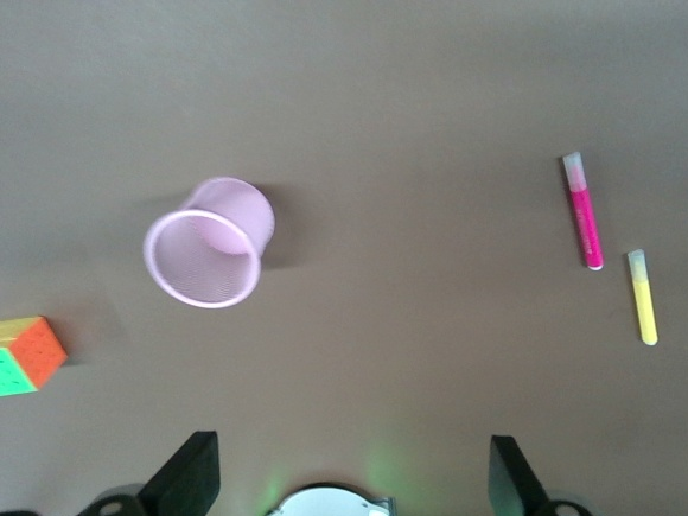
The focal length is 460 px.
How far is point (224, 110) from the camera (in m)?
0.406
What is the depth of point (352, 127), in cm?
41.8
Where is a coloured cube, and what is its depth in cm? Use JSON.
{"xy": [32, 355], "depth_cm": 48.7}
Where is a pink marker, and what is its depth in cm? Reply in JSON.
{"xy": [573, 163], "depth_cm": 43.5}
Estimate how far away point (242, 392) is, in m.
0.572
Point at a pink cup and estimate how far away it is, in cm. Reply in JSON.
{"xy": [204, 249], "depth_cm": 45.3}
